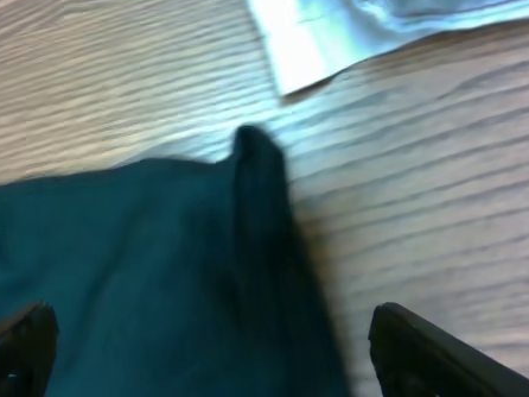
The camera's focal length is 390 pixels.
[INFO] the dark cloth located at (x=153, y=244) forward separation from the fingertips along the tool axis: 9 cm
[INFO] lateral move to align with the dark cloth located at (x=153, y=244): Left: 3 cm
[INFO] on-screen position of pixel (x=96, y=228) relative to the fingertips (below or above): Above
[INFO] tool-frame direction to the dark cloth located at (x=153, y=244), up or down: Down
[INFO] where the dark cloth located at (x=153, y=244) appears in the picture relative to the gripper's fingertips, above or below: Above
